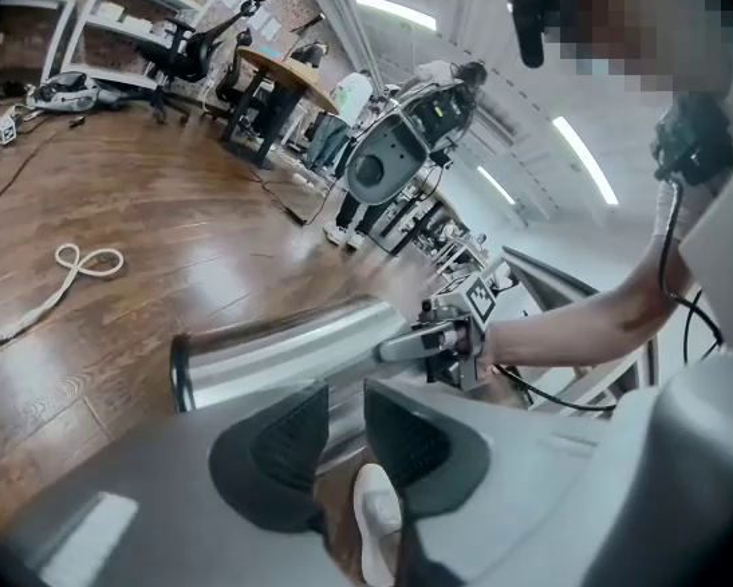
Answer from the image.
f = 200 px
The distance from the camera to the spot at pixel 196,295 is 37 cm.
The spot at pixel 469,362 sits 25 cm from the camera.
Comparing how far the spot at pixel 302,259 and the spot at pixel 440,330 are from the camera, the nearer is the spot at pixel 440,330.
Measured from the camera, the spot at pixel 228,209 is 64 cm away.
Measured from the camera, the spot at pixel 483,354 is 25 cm away.
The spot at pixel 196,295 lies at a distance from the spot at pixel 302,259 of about 45 cm.
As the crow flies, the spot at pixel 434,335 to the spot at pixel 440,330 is 1 cm.
